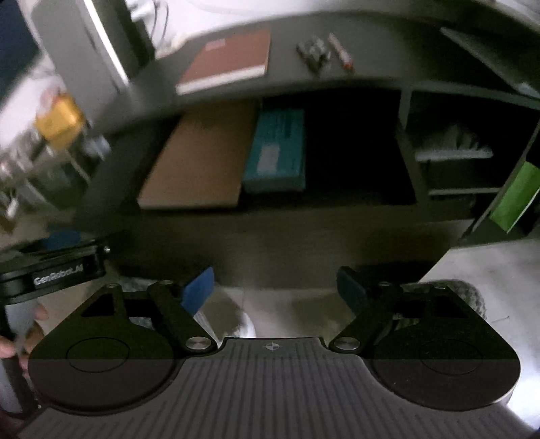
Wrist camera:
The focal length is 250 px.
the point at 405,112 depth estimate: 34 cm
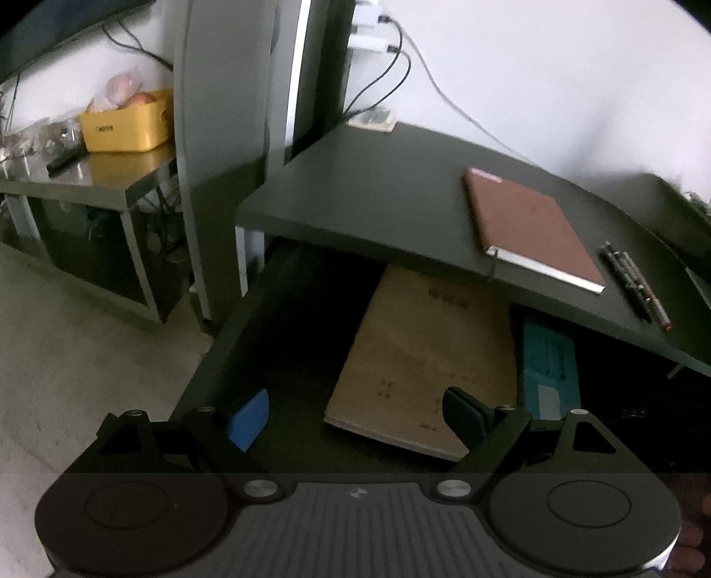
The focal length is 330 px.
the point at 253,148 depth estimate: 49 cm
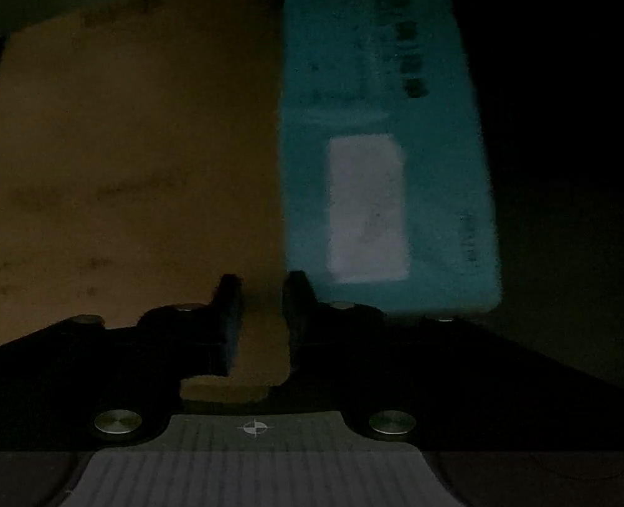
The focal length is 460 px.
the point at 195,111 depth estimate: 21 cm
